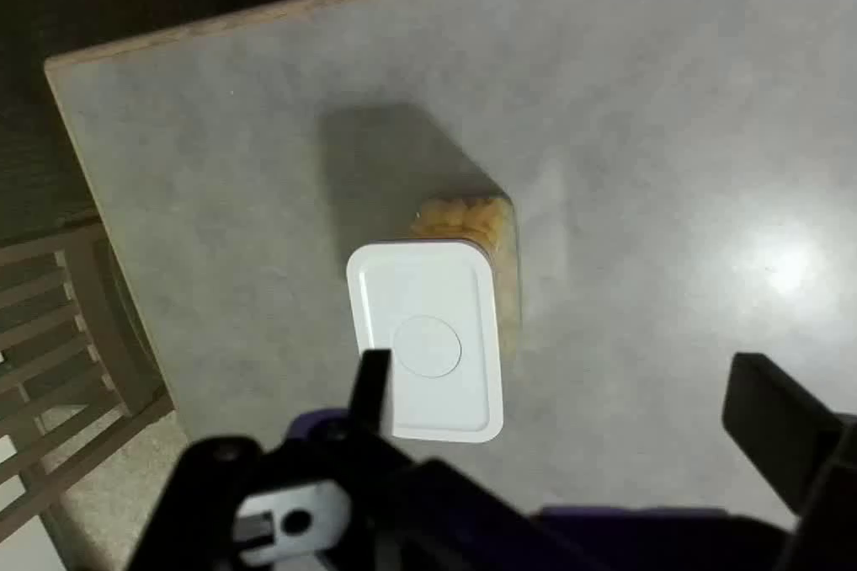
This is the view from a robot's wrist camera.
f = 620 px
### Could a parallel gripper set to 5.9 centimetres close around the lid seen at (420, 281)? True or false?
false

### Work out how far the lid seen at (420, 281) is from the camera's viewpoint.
about 43.0 centimetres

